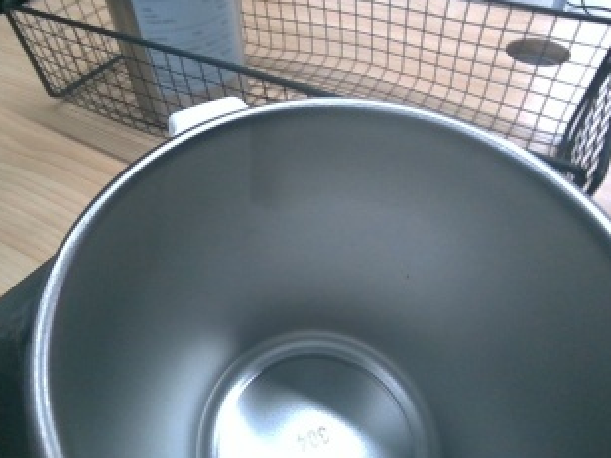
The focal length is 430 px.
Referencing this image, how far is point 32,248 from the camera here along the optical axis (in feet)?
0.81

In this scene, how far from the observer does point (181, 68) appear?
273 mm

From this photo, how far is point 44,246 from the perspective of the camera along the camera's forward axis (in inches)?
9.75

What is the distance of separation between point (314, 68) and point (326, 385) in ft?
1.01

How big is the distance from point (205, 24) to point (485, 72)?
0.742ft

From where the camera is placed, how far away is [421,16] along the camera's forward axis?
0.43 metres

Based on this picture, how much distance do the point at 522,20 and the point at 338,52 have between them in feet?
0.60

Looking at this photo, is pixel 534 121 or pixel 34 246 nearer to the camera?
pixel 34 246

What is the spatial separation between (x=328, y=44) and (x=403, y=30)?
0.08 m

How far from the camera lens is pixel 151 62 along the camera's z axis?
0.908ft

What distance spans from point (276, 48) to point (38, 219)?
0.819 feet

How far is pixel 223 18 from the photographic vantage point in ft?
0.90

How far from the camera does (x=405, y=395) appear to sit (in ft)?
0.36

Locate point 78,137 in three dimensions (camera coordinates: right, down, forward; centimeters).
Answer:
(-17.3, -6.9, 31.7)

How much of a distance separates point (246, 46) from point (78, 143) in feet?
0.59

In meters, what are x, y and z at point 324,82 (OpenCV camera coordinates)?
(0.015, -0.119, 0.352)

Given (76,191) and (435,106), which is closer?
(76,191)

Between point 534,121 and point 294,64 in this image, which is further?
point 294,64

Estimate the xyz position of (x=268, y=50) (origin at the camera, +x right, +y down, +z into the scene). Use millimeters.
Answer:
(-34, -162, 390)

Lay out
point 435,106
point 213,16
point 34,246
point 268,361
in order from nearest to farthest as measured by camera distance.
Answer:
point 268,361, point 34,246, point 213,16, point 435,106

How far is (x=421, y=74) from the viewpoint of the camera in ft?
1.18

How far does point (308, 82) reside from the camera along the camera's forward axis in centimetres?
35.2

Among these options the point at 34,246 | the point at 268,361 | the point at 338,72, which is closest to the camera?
the point at 268,361
